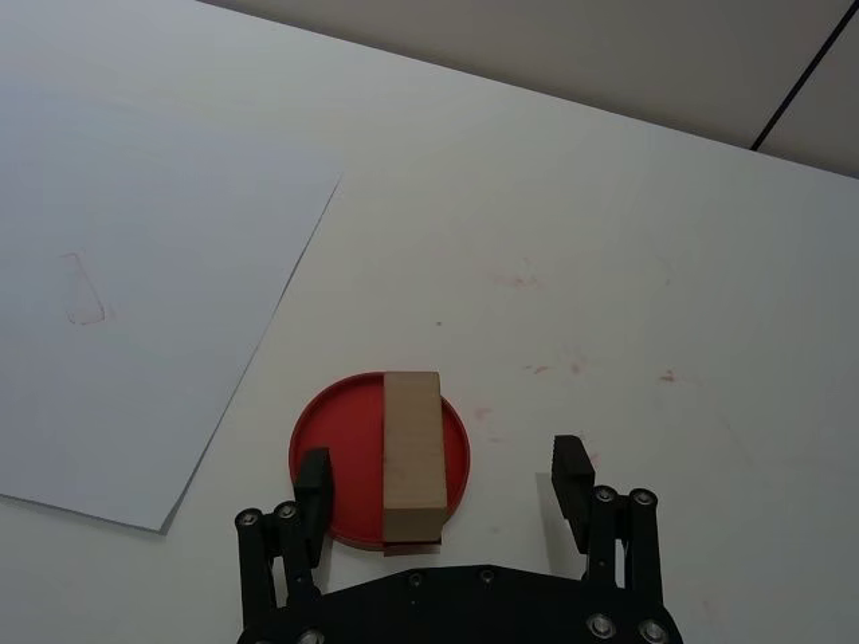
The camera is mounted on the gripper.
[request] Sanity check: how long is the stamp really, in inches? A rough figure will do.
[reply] 2 inches
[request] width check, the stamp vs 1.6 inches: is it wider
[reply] no
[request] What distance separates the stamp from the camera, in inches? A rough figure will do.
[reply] 7 inches
